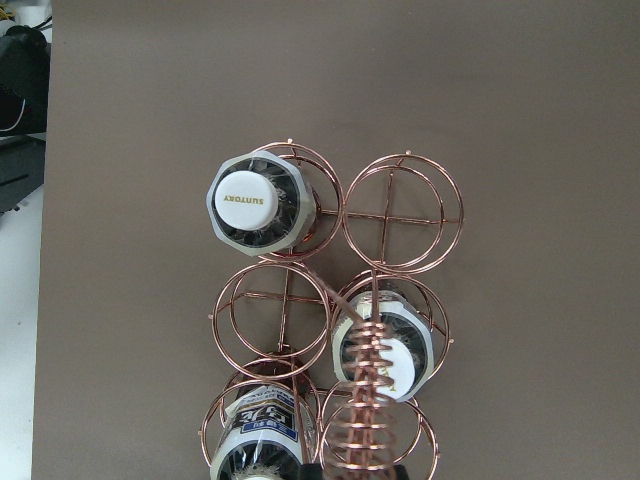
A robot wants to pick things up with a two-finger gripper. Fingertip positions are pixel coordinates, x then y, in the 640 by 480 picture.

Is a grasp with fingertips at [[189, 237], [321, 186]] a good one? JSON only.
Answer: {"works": true}

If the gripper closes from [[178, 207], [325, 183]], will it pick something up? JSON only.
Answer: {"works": true}

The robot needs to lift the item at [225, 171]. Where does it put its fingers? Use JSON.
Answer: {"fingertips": [[179, 209], [327, 200]]}

